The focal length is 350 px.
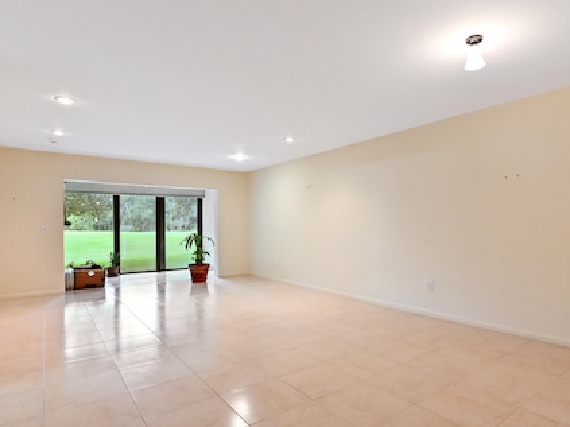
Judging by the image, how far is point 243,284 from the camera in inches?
275

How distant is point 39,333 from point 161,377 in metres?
2.18

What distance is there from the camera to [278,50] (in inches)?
104

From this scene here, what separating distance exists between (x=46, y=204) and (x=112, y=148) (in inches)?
61.4

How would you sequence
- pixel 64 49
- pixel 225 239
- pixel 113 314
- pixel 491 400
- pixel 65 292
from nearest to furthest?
pixel 491 400 → pixel 64 49 → pixel 113 314 → pixel 65 292 → pixel 225 239

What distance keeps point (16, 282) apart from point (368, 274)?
5.73 meters

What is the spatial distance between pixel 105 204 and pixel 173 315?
540 centimetres

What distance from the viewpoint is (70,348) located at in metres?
3.56

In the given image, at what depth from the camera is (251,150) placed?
6.04 meters

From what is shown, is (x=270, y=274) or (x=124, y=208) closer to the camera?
(x=270, y=274)

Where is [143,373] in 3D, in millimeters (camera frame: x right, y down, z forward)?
(-1108, 1293, 2865)

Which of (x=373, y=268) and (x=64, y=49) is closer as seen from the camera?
(x=64, y=49)

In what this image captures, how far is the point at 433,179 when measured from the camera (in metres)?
4.19

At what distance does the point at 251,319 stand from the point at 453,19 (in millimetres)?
3703

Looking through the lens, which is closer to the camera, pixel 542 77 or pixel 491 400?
pixel 491 400

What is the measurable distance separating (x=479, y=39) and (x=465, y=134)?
67.6 inches

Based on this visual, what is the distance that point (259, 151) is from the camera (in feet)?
20.2

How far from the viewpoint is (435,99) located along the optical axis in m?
3.49

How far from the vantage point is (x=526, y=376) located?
2415 millimetres

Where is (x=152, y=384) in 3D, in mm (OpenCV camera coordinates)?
(-962, 1284, 2656)

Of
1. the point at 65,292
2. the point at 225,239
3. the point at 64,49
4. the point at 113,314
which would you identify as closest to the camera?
the point at 64,49

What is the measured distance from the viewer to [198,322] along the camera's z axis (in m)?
4.32

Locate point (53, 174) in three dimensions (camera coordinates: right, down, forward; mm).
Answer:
(-3945, -649, 6583)
